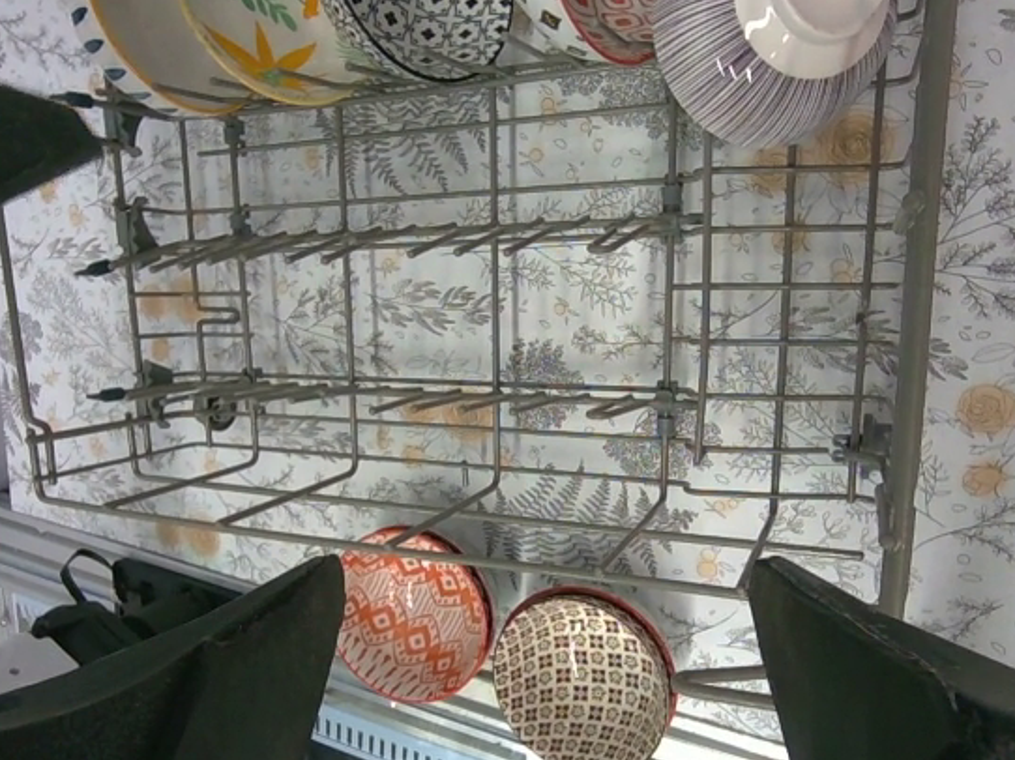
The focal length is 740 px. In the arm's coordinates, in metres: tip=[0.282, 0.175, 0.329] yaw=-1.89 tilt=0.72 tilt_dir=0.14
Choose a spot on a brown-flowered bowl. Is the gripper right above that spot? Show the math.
Brown-flowered bowl: at (581, 663)
Spot straight below the gripper: (746, 360)
Offset right in the image ≈ -0.076 m
Offset up in the image ≈ -0.176 m
Image right, in the arm's axes = (cos(yaw), sin(yaw)) = (cos(-1.89), sin(-1.89)) = (-0.314, -0.949)
Image up, in the arm's axes = (-sin(yaw), cos(yaw)) = (0.949, -0.314)
Move = offset right · image right + offset up · image up = -0.076 · (-0.314, -0.949) + (-0.176) · (0.949, -0.314) = (-0.143, 0.127) m
Target = tip + move = (0.282, 0.175) + (-0.143, 0.127) = (0.139, 0.302) m
Distance to move = √((-0.143)² + 0.127²) = 0.191 m
Lined up (within 0.02 m)? 0.191 ≥ 0.02, so no
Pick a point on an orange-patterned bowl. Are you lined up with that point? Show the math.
Orange-patterned bowl: at (414, 639)
Spot straight below the gripper: (746, 360)
Offset right in the image ≈ -0.216 m
Offset up in the image ≈ -0.206 m
Image right, in the arm's axes = (cos(yaw), sin(yaw)) = (cos(-1.89), sin(-1.89)) = (-0.314, -0.949)
Image up, in the arm's axes = (-sin(yaw), cos(yaw)) = (0.949, -0.314)
Move = offset right · image right + offset up · image up = -0.216 · (-0.314, -0.949) + (-0.206) · (0.949, -0.314) = (-0.128, 0.270) m
Target = tip + move = (0.282, 0.175) + (-0.128, 0.270) = (0.154, 0.445) m
Distance to move = √((-0.128)² + 0.270²) = 0.299 m
Lined up (within 0.02 m)? 0.299 ≥ 0.02, so no
